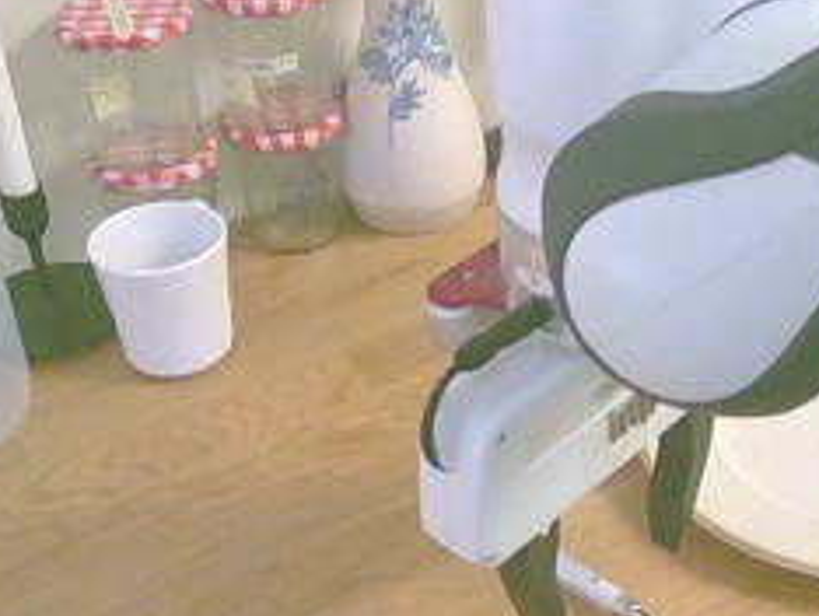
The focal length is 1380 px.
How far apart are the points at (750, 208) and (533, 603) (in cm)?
30.5
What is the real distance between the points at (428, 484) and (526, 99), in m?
0.15
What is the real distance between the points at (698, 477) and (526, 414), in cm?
16.8
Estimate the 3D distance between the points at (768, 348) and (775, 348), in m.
0.002
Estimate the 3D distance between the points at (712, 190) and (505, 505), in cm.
20.9
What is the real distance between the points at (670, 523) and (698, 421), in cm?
6.4
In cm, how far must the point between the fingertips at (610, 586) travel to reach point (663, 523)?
4.2
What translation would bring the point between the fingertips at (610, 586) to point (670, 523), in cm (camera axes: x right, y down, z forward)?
3.0, -2.9, 1.2
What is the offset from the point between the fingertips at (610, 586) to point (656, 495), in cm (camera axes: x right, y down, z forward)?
2.3, -4.3, 0.9
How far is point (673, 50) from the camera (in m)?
0.45
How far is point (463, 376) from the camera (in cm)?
49.9
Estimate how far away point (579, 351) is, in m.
0.53
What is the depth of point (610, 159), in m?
0.37
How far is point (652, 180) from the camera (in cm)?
36.1
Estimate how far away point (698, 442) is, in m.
0.64
